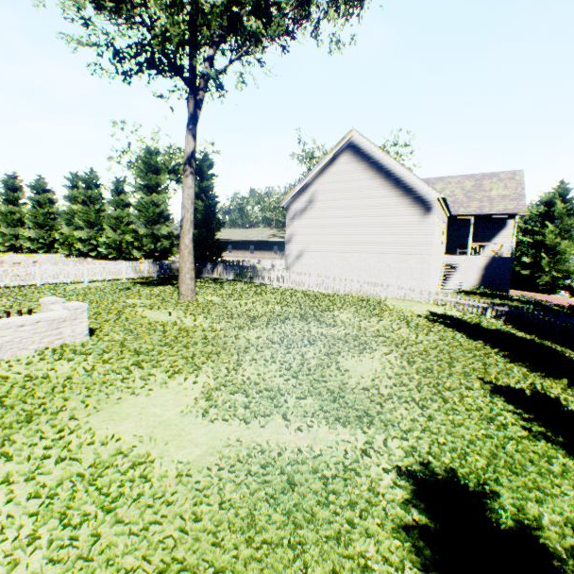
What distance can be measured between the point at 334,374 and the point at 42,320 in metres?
7.22

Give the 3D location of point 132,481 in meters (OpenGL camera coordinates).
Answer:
(-1.86, -2.36, -3.65)

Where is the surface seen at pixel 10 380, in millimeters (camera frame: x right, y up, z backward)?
(-5156, -1761, -5691)

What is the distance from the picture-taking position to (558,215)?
103 feet

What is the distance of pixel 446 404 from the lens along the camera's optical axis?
20.2ft

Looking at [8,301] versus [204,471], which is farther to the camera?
[8,301]

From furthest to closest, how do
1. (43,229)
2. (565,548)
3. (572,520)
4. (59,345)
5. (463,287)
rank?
1. (43,229)
2. (463,287)
3. (59,345)
4. (572,520)
5. (565,548)

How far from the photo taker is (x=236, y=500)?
347 centimetres

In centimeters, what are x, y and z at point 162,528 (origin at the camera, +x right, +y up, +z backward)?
(-127, -248, -308)

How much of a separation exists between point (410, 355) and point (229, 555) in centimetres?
715

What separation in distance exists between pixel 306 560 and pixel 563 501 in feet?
12.7

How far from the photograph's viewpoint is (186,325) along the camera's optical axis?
9.99 metres

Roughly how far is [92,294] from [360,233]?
637 inches

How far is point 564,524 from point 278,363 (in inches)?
212

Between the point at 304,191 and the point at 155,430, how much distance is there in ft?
64.9

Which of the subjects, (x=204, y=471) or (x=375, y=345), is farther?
(x=375, y=345)

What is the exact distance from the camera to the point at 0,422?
14.5ft

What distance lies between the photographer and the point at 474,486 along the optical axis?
407cm

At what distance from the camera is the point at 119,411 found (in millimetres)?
5048

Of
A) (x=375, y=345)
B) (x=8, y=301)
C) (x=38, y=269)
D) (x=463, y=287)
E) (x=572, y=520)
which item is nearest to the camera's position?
(x=572, y=520)

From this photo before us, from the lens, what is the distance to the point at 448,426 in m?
5.45

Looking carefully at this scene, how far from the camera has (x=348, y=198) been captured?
20263 millimetres

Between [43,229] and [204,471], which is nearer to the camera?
[204,471]
